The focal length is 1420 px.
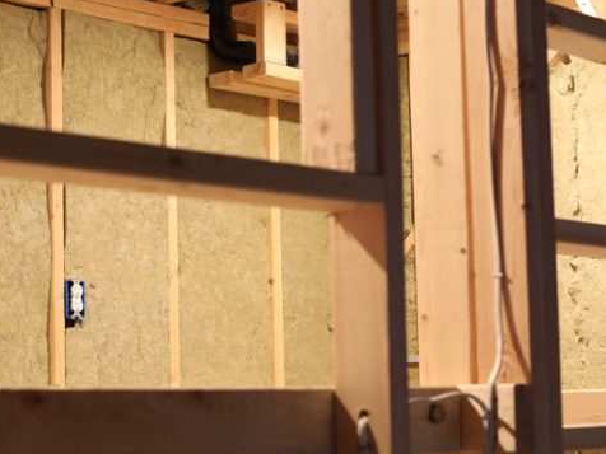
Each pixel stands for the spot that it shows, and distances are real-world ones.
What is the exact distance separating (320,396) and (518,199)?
18.0 inches

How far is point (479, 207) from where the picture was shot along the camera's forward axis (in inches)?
82.4

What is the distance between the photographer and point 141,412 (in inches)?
60.8

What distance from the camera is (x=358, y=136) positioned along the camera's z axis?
1.82 meters

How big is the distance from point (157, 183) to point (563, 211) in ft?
16.5

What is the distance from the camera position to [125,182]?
5.05 ft

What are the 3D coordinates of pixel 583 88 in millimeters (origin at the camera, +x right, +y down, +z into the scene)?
(1256, -622, 6386)

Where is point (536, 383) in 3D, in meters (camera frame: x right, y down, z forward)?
(0.33, 0.22, 2.04)

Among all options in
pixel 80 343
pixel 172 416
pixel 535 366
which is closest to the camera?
pixel 172 416

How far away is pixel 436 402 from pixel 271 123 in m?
4.75

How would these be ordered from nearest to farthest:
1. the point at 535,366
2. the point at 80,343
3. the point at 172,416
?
the point at 172,416
the point at 535,366
the point at 80,343

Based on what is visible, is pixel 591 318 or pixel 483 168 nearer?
pixel 483 168

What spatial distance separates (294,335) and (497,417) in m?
4.77

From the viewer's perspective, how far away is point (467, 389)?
6.62 feet

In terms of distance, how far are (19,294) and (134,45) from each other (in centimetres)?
122

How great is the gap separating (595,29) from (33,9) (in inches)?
148

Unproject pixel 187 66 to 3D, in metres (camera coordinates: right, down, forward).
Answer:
(-0.51, -0.72, 6.30)

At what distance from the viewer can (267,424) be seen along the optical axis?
1.70 m

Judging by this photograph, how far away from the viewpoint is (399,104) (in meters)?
1.88

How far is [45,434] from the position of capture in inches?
57.0

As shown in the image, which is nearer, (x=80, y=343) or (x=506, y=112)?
(x=506, y=112)

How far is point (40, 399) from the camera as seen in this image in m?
1.44

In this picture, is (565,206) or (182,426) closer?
(182,426)
